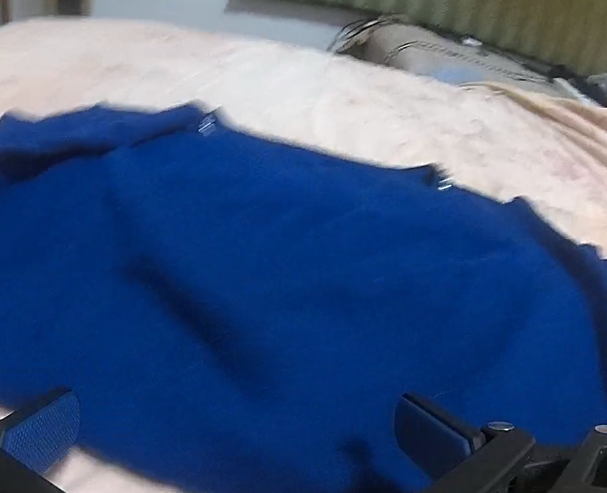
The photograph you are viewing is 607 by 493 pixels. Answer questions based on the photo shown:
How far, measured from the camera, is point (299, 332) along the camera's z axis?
0.210 metres

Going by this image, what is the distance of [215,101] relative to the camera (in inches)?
16.97

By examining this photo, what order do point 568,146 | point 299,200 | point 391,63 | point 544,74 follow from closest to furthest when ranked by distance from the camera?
point 299,200
point 568,146
point 391,63
point 544,74

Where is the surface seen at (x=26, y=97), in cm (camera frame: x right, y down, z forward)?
(-24.4, -13.9, 38.2)

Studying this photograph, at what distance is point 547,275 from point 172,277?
0.677 ft

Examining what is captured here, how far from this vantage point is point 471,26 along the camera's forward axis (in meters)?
1.318

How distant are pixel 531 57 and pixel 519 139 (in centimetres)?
108.4

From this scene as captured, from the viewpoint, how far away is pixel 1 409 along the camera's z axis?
0.501 ft

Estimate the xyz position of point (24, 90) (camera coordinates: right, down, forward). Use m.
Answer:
(-0.258, -0.153, 0.398)

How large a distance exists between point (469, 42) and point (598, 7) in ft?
1.677

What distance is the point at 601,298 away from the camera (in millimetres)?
251

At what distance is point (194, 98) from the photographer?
426 millimetres

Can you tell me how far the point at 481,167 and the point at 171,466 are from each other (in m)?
0.364

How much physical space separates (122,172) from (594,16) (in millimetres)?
1616

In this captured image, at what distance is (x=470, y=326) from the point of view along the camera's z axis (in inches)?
8.78

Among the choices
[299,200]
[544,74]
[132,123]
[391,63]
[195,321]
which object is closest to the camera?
[195,321]

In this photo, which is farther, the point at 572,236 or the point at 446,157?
the point at 446,157

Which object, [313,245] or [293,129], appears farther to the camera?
[293,129]

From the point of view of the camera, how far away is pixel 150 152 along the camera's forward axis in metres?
0.314

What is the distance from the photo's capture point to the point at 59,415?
0.351 feet

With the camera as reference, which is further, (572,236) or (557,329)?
(572,236)

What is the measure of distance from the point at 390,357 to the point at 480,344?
0.149ft

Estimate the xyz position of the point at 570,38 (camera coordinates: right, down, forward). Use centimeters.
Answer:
(87.3, -67.0, 132.3)
